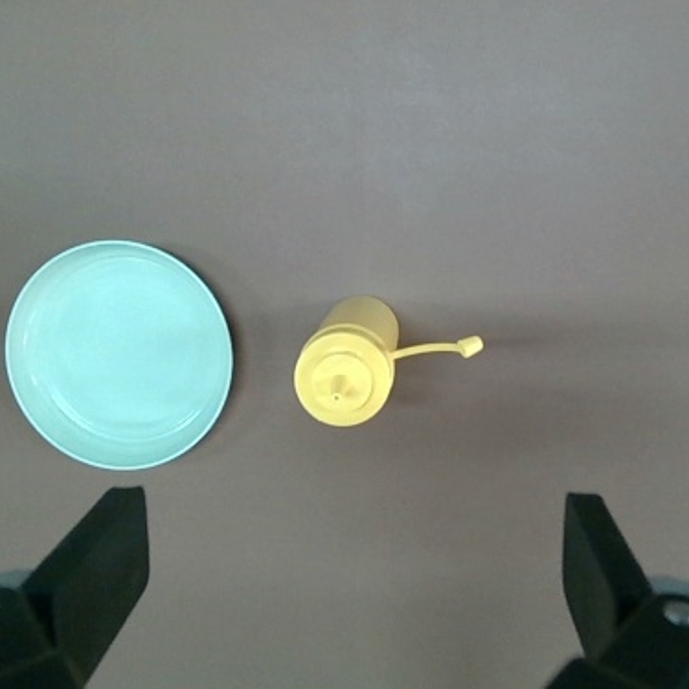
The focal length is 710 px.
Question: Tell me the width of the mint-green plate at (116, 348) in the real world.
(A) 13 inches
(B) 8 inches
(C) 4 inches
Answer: B

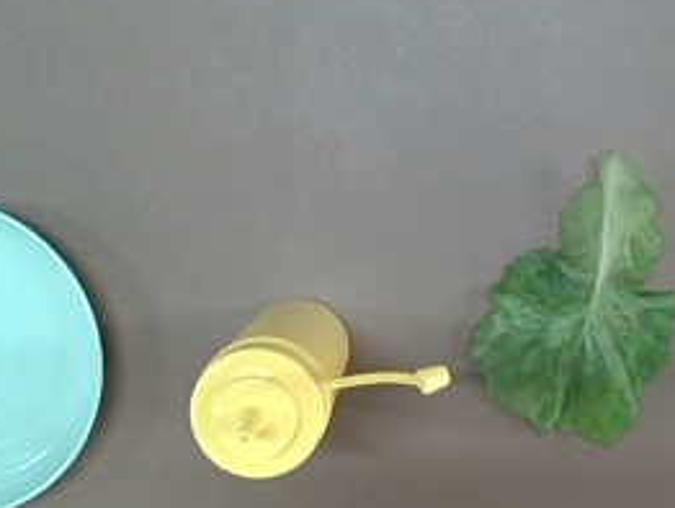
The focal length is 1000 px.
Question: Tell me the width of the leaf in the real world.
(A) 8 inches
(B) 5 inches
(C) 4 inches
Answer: B

